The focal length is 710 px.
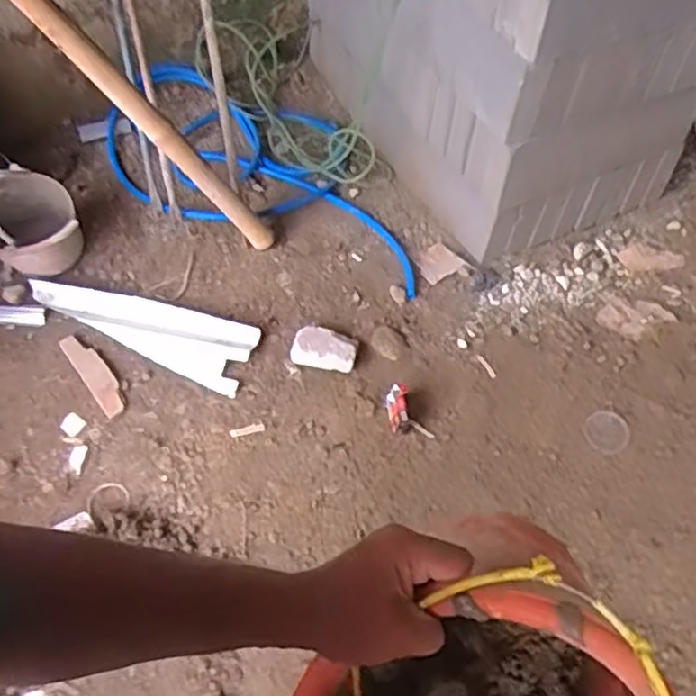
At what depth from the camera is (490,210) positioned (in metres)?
1.678

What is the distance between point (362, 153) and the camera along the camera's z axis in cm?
193.2

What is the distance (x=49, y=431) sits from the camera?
158.2cm

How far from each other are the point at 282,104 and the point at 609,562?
161.8cm

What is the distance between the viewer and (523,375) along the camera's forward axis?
166.3cm

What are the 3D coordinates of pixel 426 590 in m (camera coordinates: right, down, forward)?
(0.048, 0.148, 0.434)

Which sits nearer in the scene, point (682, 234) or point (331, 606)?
point (331, 606)

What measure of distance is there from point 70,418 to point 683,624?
52.07 inches

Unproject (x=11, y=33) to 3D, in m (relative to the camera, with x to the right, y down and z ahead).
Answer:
(-0.846, -0.789, 1.754)

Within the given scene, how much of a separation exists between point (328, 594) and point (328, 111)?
2.008m

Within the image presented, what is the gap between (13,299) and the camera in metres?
1.763

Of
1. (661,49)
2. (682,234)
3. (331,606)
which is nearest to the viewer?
(331,606)

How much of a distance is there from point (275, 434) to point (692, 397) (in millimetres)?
948

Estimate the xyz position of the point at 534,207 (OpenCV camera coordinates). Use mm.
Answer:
(451, -341, 1736)

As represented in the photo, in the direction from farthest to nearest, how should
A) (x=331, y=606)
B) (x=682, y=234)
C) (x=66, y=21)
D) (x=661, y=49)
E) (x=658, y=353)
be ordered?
(x=682, y=234), (x=658, y=353), (x=661, y=49), (x=66, y=21), (x=331, y=606)

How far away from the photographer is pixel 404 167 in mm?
1943

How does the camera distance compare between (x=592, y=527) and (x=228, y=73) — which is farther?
(x=228, y=73)

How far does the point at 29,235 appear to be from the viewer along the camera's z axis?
183.9 centimetres

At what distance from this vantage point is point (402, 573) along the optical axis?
1.435 feet

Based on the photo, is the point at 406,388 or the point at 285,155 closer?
the point at 406,388

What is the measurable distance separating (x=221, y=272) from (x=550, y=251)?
0.856 metres

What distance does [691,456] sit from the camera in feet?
5.100

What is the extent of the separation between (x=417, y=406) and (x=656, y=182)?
905 millimetres
